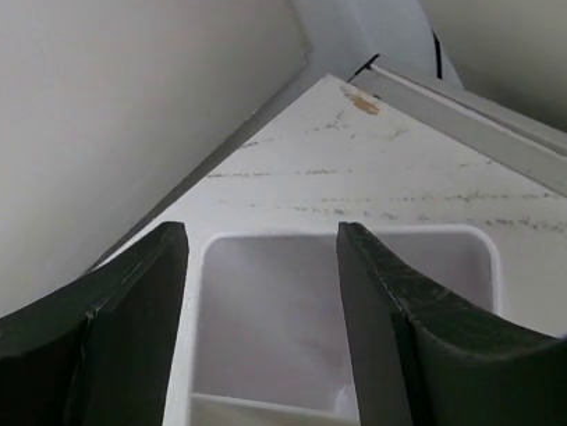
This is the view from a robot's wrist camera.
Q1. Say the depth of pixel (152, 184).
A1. 499 mm

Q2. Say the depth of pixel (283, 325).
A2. 220 mm

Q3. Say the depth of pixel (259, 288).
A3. 204 mm

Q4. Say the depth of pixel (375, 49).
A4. 591 mm

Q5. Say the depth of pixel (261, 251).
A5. 192 mm

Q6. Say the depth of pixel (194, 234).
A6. 399 mm

